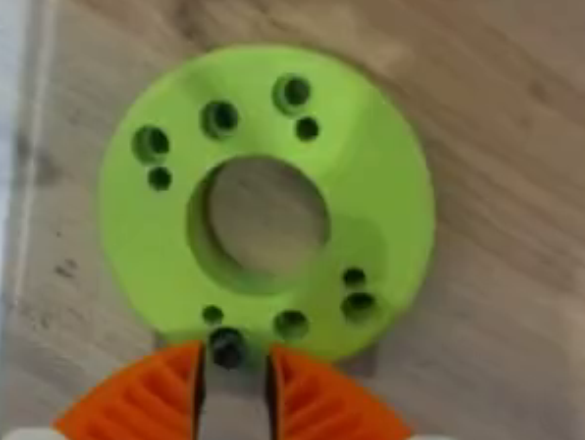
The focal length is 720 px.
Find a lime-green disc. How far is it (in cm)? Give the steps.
Position in the image: (366, 175)
Opposite edges: (98, 177), (435, 218)
Span in pixels = sqrt((435 - 98)**2 + (218 - 177)**2) = 339 px
Actual span ~ 9.0 cm
Distance = focal length * actual span / span in pixels = 720 * 9.0 / 339 = 19.1 cm
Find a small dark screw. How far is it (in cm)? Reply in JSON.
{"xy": [226, 346], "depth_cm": 20.0}
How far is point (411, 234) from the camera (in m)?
0.190
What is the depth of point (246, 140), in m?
0.185
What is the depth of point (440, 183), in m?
0.191
